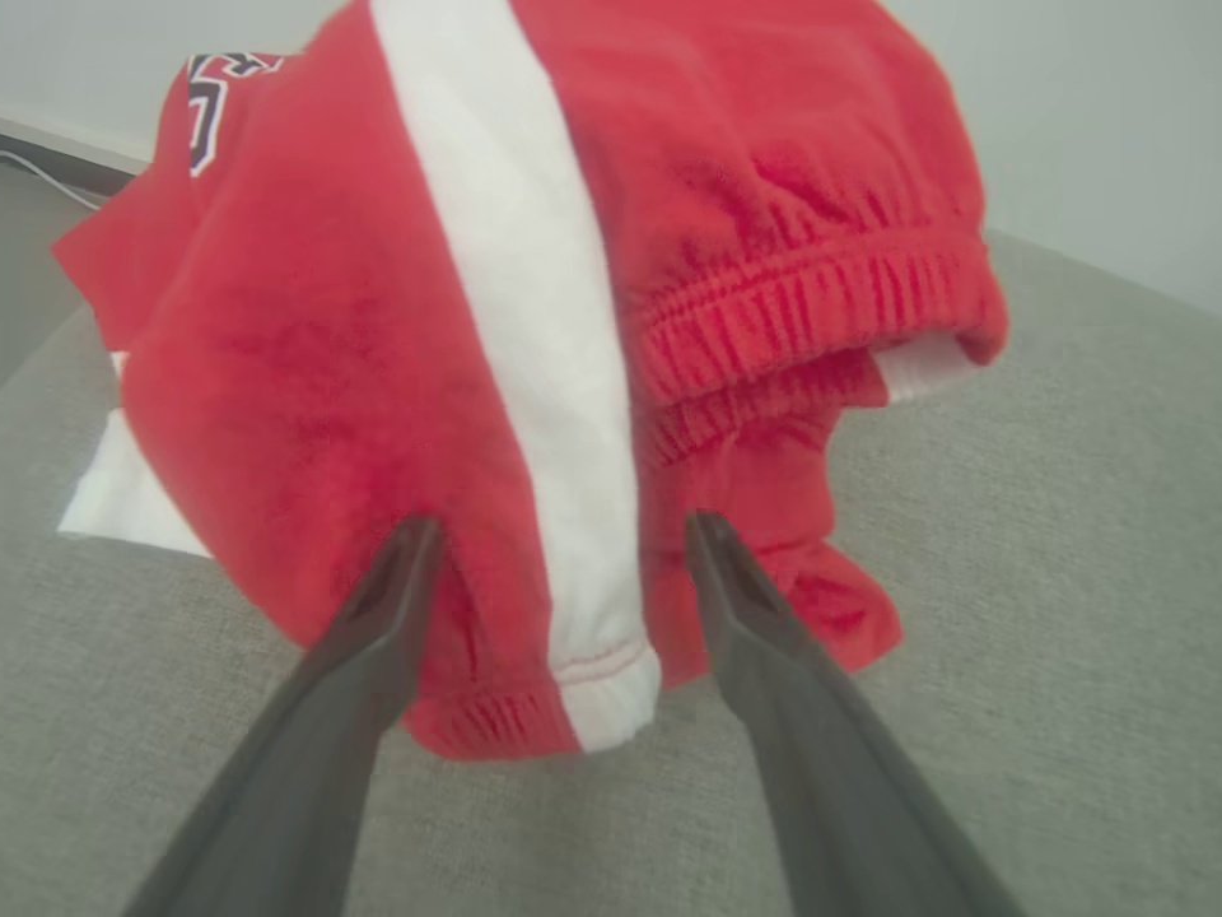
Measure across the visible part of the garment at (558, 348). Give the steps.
True size ≈ 13.3 cm
Edges: (153, 475), (983, 217)
Size in pixels = sqrt((983 - 153)^2 + (475 - 217)^2) = 869 px
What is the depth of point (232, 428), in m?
0.086
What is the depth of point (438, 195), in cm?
7.5
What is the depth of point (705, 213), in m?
0.084
